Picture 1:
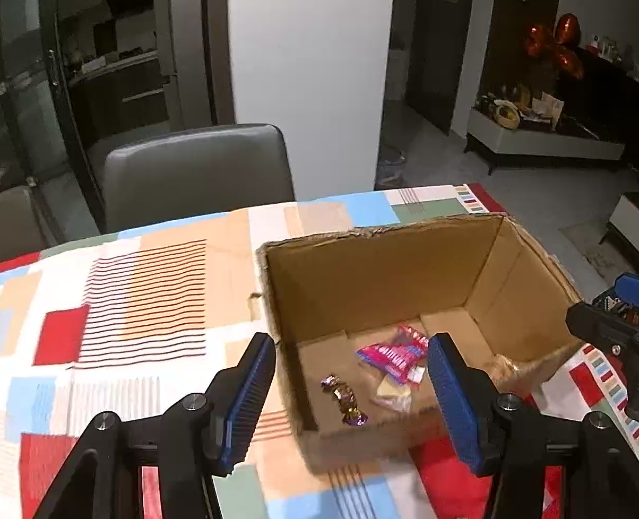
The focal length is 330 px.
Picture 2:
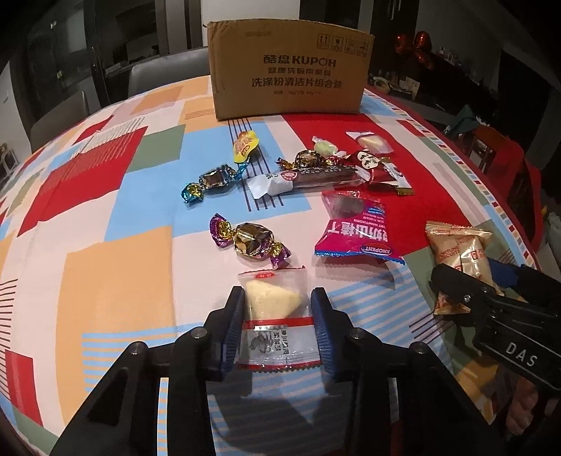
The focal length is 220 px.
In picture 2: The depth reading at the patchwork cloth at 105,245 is 14 centimeters.
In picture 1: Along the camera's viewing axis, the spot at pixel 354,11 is 92 centimeters out.
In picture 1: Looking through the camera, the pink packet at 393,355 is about 30 centimeters away.
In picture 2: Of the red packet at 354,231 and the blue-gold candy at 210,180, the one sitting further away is the blue-gold candy.
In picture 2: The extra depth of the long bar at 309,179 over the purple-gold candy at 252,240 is 4 centimeters.
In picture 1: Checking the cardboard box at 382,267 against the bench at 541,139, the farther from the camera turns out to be the bench.
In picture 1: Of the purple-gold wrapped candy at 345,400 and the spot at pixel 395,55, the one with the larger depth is the spot at pixel 395,55.
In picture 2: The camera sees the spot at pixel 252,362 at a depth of 10 centimeters.
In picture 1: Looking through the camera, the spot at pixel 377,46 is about 103 centimeters away.
